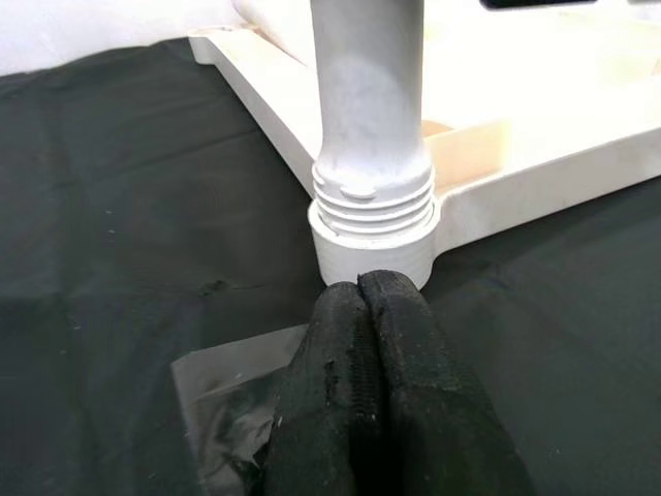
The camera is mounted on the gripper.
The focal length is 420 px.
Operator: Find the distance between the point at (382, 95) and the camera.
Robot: 13.2 centimetres
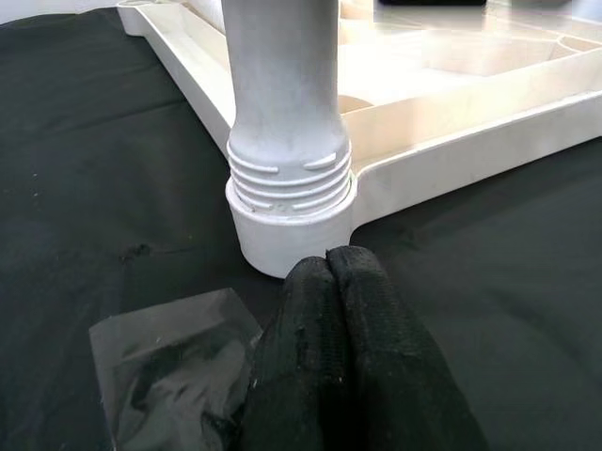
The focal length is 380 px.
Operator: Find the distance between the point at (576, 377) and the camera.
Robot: 13.8 centimetres
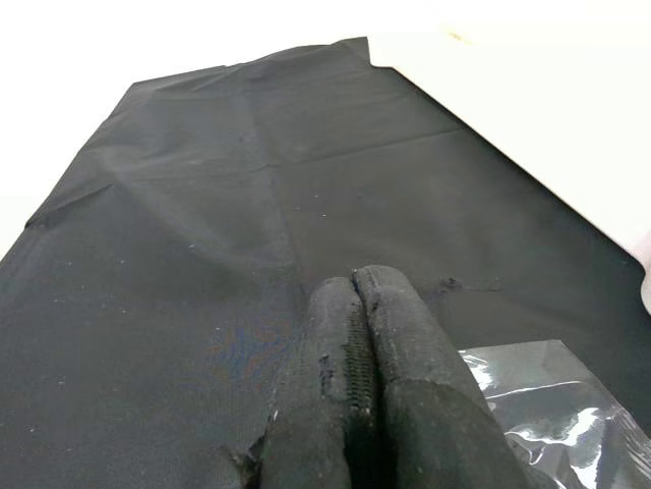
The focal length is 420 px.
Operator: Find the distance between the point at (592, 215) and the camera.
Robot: 25.1 centimetres
